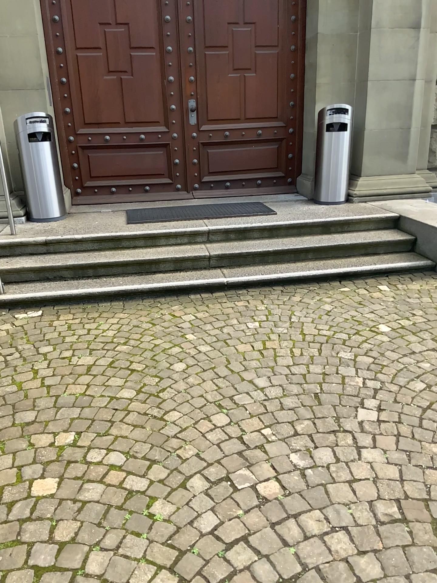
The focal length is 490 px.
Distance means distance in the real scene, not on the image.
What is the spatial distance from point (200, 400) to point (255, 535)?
2.85 ft

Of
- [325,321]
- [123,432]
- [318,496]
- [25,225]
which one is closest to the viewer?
[318,496]

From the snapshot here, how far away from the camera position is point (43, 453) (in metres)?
2.16

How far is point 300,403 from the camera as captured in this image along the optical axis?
97.4 inches

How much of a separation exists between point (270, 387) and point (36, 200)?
3323 mm

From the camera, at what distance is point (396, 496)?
6.11 ft

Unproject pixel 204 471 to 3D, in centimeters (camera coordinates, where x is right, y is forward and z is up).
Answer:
(-5, 203, -78)

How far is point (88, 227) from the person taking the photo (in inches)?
178

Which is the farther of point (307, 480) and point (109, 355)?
point (109, 355)

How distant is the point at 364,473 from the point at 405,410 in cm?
52

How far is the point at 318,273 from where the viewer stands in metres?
4.09

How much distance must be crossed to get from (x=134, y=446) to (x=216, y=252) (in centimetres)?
241

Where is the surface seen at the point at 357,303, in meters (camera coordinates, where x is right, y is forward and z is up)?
(1.06, 3.67, -0.13)

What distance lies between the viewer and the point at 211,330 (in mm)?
3311

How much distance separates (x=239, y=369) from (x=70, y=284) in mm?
1808

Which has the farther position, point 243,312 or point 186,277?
point 186,277

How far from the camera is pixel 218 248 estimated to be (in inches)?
173

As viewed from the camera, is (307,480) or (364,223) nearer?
(307,480)

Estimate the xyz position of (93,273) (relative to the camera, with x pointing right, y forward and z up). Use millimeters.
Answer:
(-1046, 4094, 99)

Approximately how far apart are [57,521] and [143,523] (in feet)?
1.06

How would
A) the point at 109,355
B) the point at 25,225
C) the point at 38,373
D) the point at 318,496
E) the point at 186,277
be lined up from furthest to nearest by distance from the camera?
the point at 25,225
the point at 186,277
the point at 109,355
the point at 38,373
the point at 318,496

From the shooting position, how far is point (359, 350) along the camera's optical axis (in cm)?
296

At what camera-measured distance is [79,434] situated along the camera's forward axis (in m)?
2.27
